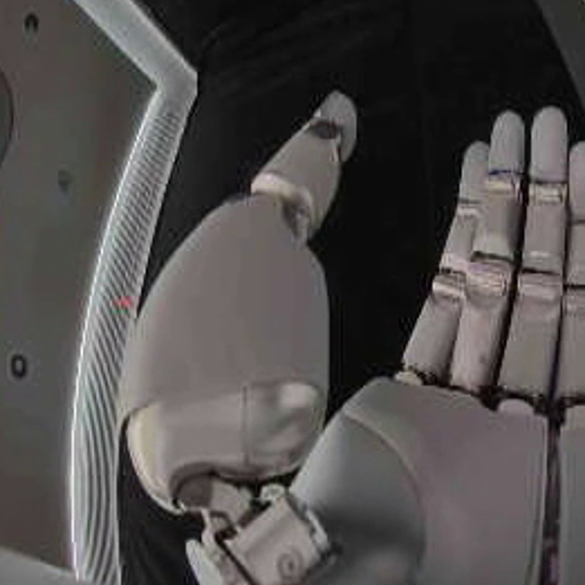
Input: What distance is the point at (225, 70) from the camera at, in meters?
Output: 1.338 m
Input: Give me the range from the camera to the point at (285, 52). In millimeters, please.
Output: 1073 mm
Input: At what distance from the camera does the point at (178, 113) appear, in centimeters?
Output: 143.4 cm
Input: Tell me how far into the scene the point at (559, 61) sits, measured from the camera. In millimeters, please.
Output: 443 mm
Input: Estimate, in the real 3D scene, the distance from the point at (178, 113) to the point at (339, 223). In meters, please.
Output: 1.120 m
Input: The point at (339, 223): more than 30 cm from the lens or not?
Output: Yes
